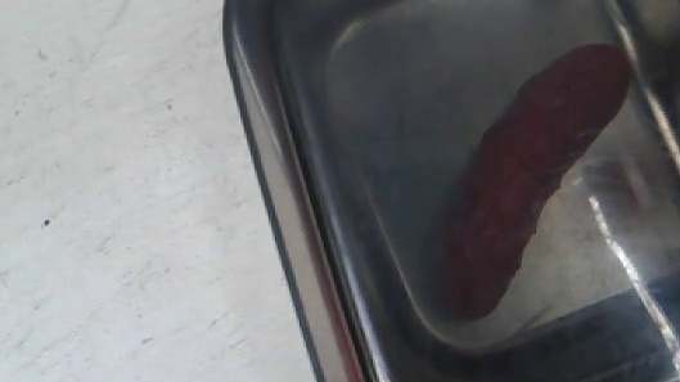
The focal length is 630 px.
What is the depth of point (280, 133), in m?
0.200
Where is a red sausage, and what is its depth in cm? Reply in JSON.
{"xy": [527, 180], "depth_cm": 19.3}
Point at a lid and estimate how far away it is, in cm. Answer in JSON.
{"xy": [617, 349], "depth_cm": 20.4}
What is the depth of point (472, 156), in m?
0.204
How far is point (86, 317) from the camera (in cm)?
20.3
